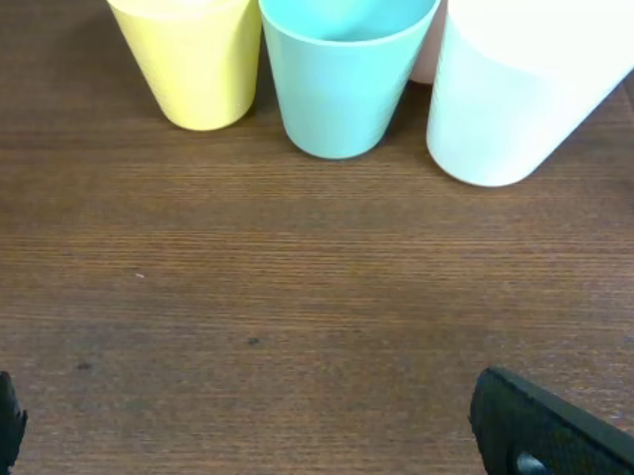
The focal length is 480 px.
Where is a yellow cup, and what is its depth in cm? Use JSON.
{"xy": [187, 37], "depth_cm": 21.4}
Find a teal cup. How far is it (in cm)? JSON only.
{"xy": [349, 51], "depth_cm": 18.6}
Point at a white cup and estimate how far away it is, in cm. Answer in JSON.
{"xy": [535, 65], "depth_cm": 18.4}
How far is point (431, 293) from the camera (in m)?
0.218
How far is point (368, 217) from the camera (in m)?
0.241
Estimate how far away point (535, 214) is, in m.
0.235
